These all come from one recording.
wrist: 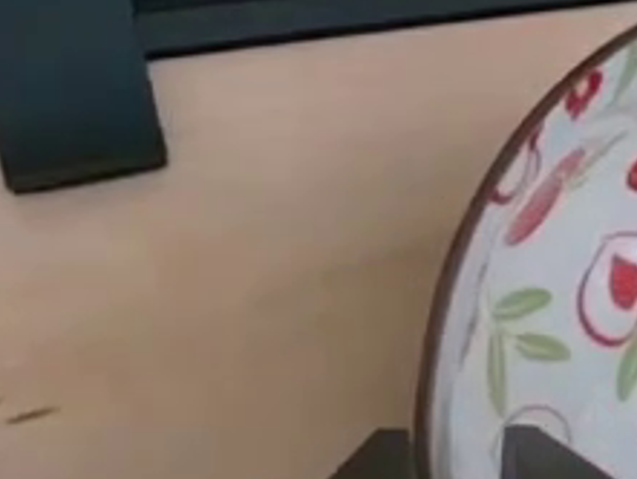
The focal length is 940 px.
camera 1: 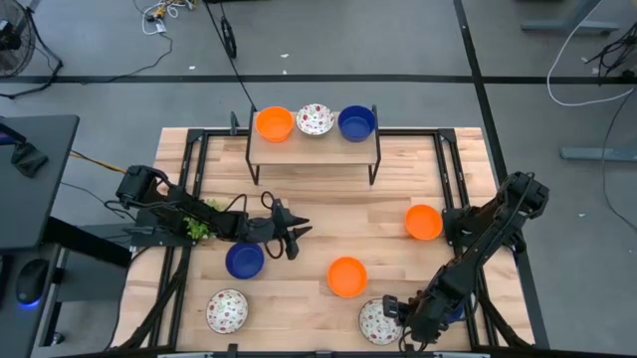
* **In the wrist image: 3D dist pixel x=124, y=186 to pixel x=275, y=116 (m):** 0.028
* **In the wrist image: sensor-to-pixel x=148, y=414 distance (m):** 0.150
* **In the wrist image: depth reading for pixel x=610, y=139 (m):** 0.128
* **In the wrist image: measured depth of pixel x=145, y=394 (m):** 0.151
